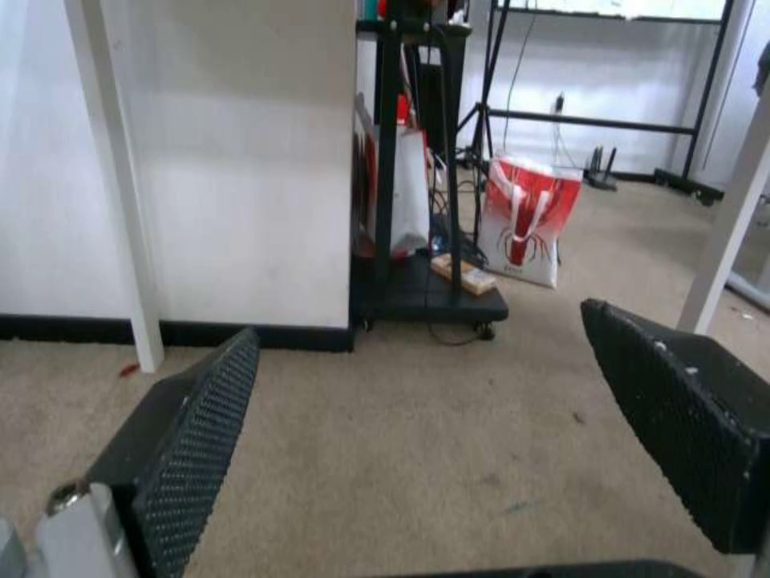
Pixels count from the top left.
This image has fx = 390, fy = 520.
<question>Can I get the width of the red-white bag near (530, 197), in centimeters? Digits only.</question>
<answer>25.6</answer>
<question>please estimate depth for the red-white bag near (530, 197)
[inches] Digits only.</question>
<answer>49.7</answer>
